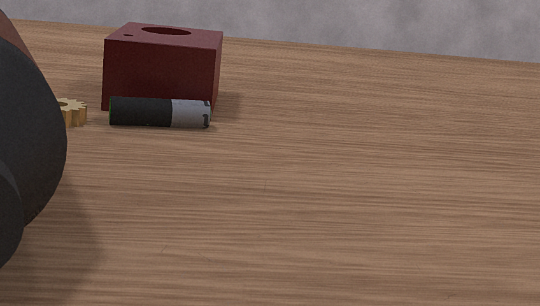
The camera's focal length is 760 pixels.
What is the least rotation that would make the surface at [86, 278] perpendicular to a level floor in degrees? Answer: 90 degrees
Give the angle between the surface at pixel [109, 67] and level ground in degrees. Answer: 90 degrees
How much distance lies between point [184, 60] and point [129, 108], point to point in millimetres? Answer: 43 millimetres
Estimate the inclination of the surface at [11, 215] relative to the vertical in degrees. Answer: 0 degrees
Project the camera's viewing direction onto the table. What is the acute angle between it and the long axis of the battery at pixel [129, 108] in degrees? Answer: 74 degrees
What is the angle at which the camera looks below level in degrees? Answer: 16 degrees
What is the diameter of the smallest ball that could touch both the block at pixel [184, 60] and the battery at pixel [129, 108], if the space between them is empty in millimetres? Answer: 8 millimetres
